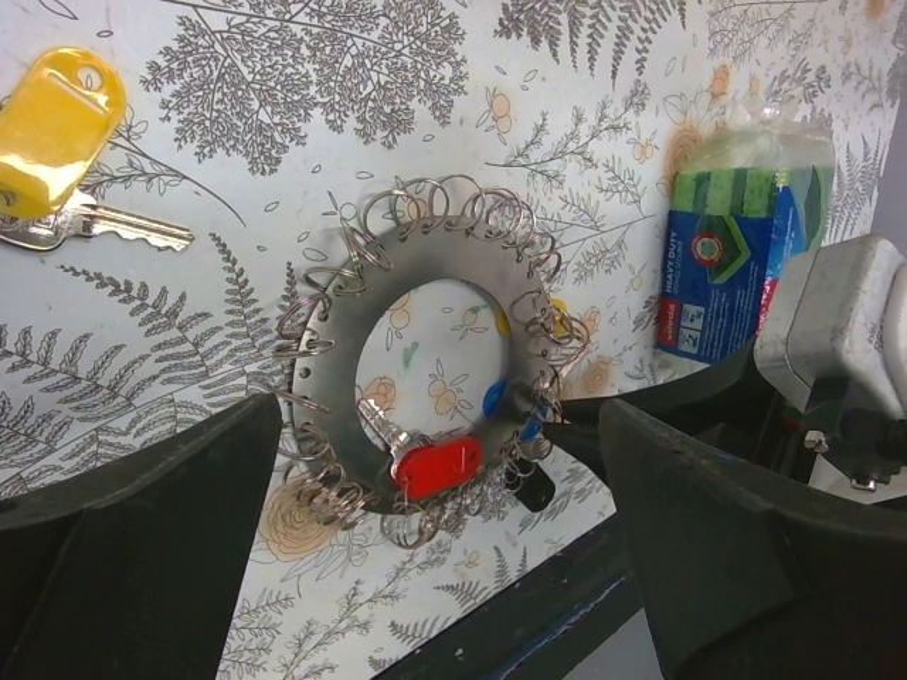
how much further forward from the gripper tips to the loose yellow key at (53, 125)
Roughly is fine. Spell it out.
Fifty-six millimetres
Can you see if the loose yellow key at (53, 125) is left of the fingertips? Answer yes or no.
Yes
